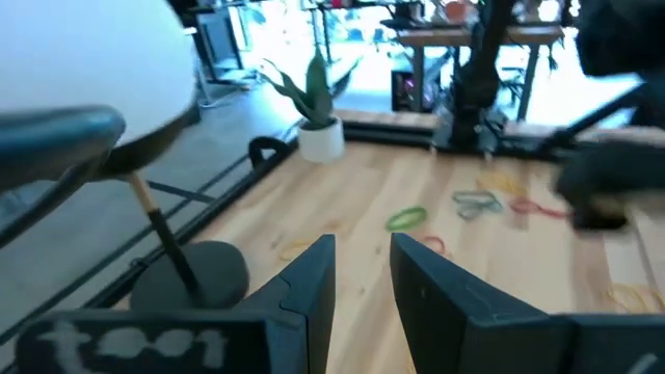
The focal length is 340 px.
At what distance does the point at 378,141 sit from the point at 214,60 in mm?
4432

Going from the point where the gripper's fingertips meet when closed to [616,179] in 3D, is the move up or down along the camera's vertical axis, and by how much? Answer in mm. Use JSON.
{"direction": "up", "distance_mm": 25}

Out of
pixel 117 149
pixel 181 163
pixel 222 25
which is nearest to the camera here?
pixel 117 149

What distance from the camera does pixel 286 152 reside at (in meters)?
0.776

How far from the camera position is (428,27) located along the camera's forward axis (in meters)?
1.953

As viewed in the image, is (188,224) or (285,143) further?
(285,143)

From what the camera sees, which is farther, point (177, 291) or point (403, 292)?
point (177, 291)

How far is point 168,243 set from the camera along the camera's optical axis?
0.408m

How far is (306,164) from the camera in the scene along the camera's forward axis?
739 millimetres

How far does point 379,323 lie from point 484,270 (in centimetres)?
15.9

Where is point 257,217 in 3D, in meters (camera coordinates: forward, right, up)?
(0.597, -0.138, -0.047)

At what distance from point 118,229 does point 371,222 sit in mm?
2143

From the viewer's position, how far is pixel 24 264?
1.936 meters

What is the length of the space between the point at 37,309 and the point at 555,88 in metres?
3.819

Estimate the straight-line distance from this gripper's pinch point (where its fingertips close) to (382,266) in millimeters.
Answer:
372

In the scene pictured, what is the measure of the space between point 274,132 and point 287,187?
2.572m

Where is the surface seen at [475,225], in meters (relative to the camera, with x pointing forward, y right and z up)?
(0.512, 0.214, -0.053)

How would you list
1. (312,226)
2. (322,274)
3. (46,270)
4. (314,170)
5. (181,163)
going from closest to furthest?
1. (322,274)
2. (312,226)
3. (314,170)
4. (46,270)
5. (181,163)

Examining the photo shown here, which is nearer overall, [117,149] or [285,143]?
[117,149]

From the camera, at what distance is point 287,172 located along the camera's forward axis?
0.718 meters

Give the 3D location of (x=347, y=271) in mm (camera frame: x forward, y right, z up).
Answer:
(468, 18, -112)

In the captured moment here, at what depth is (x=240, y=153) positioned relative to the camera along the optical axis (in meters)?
2.862

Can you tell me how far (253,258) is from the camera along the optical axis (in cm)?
51.2

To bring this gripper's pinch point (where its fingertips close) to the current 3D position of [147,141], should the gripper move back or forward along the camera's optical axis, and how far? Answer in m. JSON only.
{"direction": "forward", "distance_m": 0.177}

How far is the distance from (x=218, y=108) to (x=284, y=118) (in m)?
1.040

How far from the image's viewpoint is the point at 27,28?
0.213m

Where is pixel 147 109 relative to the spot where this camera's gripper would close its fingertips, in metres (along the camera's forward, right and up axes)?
(0.163, -0.163, 0.086)
